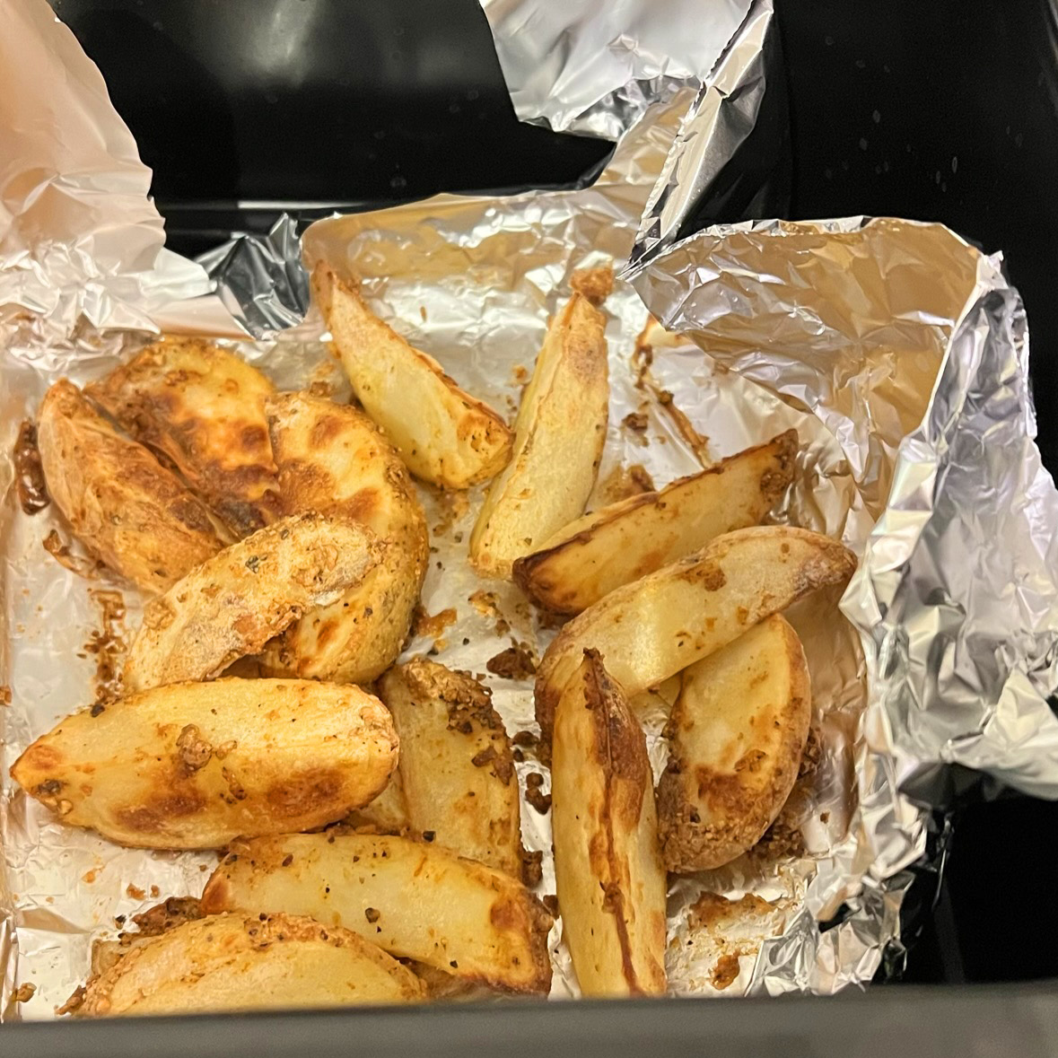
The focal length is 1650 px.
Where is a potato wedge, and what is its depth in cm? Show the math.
Location: (214, 761)
Opposite edges: (14, 778), (392, 744)
Size in pixels = sqrt((392 - 14)**2 + (778 - 744)**2) = 380 px
True size ~ 7.4 cm
Distance = focal length * true size / size in pixels = 1650 * 7.4 / 380 = 32.1 cm
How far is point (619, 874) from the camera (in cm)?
30.2
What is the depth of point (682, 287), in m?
0.41
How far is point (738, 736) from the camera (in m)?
0.32
